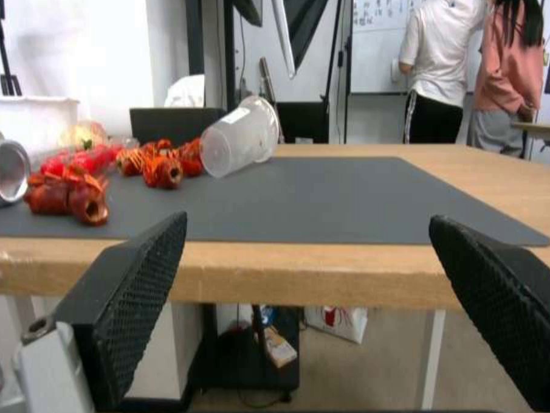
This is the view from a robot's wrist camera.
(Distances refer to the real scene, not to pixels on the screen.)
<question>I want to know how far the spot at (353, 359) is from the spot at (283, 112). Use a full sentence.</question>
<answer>The vector from the spot at (353, 359) to the spot at (283, 112) has a length of 1862 millimetres.</answer>
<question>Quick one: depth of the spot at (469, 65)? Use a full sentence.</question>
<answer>The range from the camera to the spot at (469, 65) is 2299 millimetres.</answer>
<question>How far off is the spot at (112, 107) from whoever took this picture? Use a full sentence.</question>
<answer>The distance from the camera to the spot at (112, 107) comes out to 828 millimetres.</answer>
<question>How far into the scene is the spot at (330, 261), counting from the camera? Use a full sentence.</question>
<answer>The photo places the spot at (330, 261) at a depth of 189 millimetres.</answer>
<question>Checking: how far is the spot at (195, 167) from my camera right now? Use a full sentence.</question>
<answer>The photo places the spot at (195, 167) at a depth of 426 millimetres.</answer>
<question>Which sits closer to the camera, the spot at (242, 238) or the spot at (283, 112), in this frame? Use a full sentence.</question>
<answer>Between the spot at (242, 238) and the spot at (283, 112), the one more in the foreground is the spot at (242, 238).</answer>
